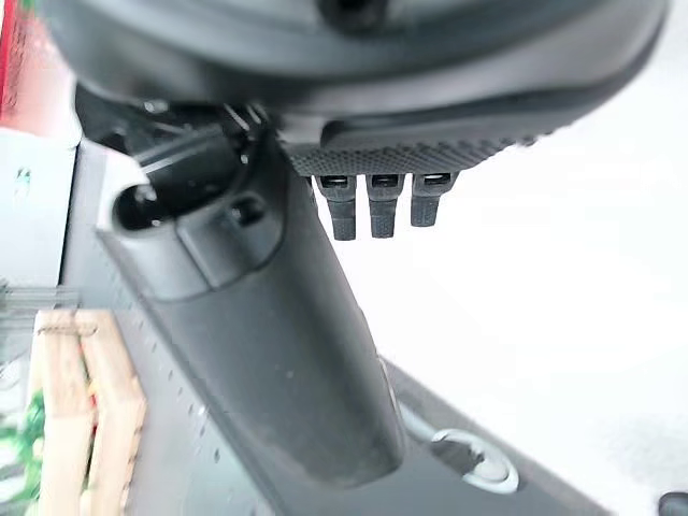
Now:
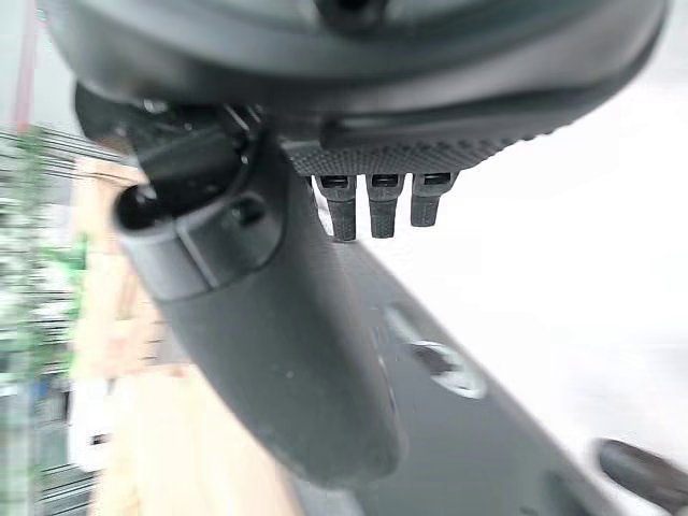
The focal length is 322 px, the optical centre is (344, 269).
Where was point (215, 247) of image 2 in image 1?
on the gripper
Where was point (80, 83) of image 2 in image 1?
on the gripper
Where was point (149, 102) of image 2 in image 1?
on the gripper
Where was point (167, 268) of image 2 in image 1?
on the gripper
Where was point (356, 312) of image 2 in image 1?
on the gripper
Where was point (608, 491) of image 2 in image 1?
out of view
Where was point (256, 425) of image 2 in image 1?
on the gripper
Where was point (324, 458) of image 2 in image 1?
on the gripper
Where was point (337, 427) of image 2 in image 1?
on the gripper
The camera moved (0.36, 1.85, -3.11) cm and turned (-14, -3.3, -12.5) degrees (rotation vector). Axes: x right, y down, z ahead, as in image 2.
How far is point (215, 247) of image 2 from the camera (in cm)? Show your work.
Same point in image 1: it moves with the camera, so can't triangulate
Estimated depth ≈ 5.1 cm
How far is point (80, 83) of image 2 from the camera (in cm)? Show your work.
Same point in image 1: it moves with the camera, so can't triangulate
Estimated depth ≈ 4.8 cm
